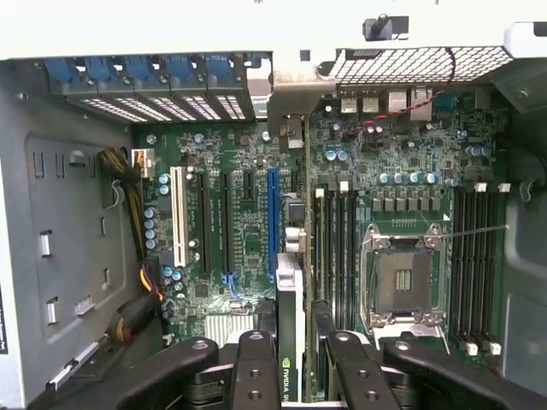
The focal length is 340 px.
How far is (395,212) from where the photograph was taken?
299 millimetres

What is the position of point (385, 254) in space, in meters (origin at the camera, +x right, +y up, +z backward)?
(0.100, -0.041, -0.300)

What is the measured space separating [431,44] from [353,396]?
0.461ft

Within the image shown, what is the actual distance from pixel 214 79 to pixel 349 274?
0.203m

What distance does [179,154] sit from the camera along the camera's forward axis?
0.296m

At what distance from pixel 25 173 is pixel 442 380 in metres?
0.197

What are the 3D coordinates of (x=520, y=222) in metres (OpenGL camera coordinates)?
(0.214, -0.012, -0.287)

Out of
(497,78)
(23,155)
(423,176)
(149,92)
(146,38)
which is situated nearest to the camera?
(146,38)

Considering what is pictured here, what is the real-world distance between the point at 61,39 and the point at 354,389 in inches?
6.68

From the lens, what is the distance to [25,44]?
0.142m

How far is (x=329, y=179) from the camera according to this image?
0.963 feet

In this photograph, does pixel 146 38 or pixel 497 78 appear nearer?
pixel 146 38

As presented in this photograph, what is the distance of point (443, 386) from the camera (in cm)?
8.6

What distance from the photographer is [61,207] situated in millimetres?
196

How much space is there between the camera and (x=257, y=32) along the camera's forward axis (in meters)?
0.141

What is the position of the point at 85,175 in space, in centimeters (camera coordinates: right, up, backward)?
(-12.5, 2.2, -22.2)

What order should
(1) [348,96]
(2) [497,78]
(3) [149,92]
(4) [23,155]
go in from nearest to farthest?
1. (4) [23,155]
2. (3) [149,92]
3. (2) [497,78]
4. (1) [348,96]

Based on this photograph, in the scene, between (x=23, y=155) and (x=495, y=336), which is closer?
(x=23, y=155)

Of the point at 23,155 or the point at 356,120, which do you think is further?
the point at 356,120

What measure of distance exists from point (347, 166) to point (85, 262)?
216mm

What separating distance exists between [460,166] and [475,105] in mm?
54

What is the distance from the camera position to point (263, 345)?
10.2 centimetres

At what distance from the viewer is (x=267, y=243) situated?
302 mm
